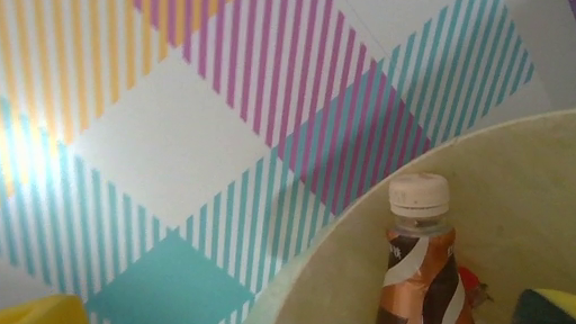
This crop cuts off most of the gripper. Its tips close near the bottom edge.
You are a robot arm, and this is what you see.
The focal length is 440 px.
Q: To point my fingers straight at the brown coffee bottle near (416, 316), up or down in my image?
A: Down
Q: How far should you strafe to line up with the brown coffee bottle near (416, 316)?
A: Right 6.4 cm
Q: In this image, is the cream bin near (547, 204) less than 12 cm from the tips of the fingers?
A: No
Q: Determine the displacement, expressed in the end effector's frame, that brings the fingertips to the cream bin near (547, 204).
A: Right 14.7 cm, down 7.1 cm, forward 15.0 cm
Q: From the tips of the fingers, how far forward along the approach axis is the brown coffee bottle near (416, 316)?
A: Roughly 10.5 cm
